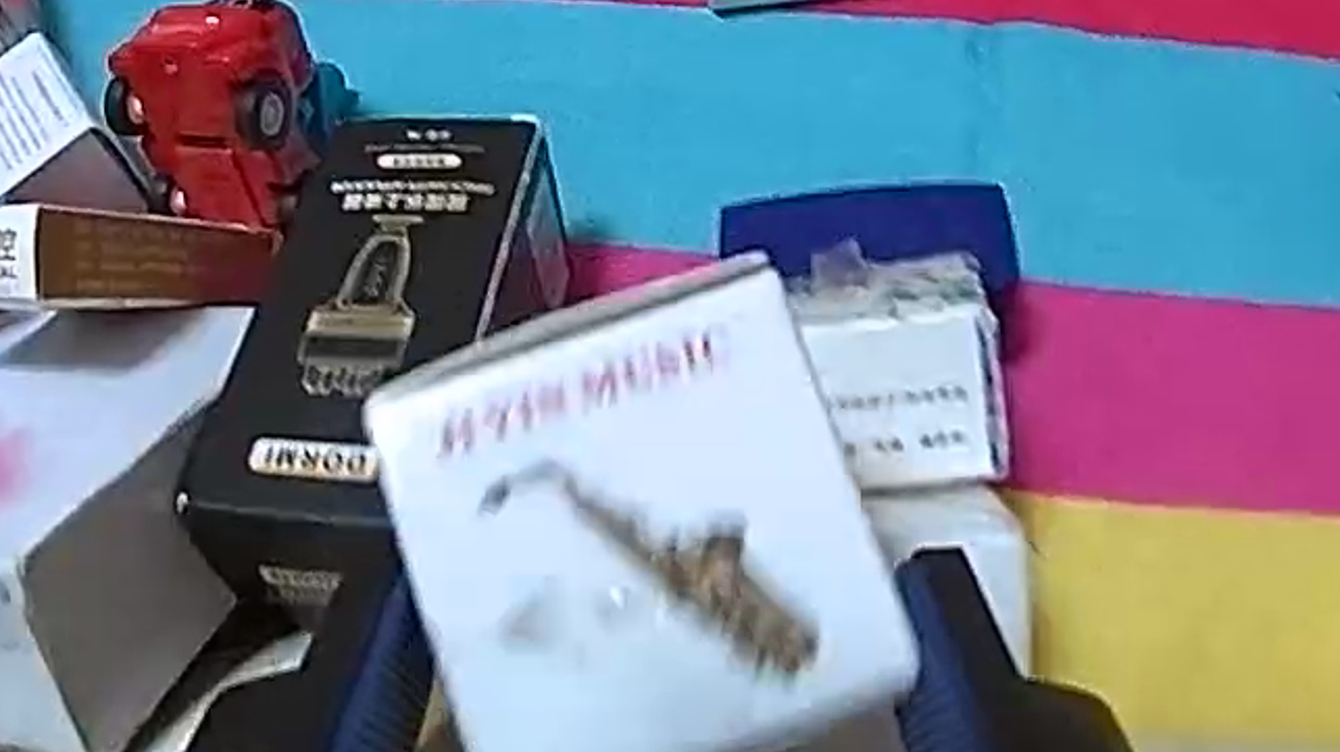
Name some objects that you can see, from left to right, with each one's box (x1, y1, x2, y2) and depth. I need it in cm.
black box: [179, 119, 569, 623]; 20.1 cm
white box: [790, 258, 1009, 494]; 16.6 cm

